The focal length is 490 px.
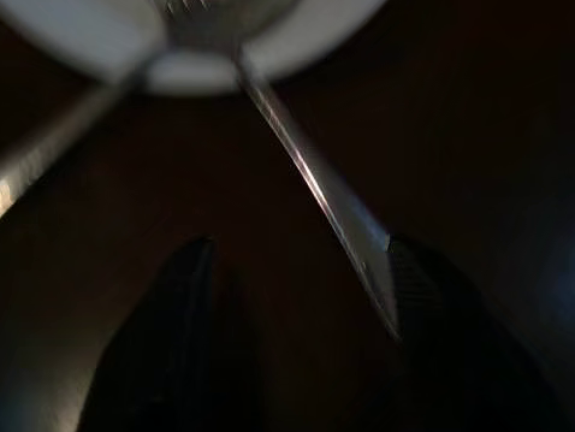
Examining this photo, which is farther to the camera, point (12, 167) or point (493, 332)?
point (12, 167)

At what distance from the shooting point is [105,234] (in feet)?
0.436

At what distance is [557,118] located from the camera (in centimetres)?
15.3

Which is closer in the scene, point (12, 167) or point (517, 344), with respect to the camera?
point (517, 344)

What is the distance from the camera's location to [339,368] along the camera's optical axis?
0.128 metres

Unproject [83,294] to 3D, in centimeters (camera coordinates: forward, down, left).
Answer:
(13.0, 2.1, 5.6)

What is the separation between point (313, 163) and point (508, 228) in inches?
2.30

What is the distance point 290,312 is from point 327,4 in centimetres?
8.4

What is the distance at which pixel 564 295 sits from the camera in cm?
14.2

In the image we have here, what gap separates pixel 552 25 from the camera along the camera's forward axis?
159 mm

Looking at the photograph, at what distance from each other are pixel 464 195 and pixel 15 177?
128 millimetres

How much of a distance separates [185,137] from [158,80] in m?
0.018

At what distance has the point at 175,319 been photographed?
0.074m

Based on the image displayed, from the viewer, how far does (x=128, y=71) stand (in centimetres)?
12.9

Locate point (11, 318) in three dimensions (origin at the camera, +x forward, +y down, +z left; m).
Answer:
(0.126, 0.027, 0.074)

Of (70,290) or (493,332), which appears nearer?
(493,332)

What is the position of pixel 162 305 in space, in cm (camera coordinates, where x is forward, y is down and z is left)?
(7.8, 1.4, 2.0)

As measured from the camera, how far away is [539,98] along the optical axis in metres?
0.153

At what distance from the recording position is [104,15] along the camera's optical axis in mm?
133

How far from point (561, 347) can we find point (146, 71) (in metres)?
0.135
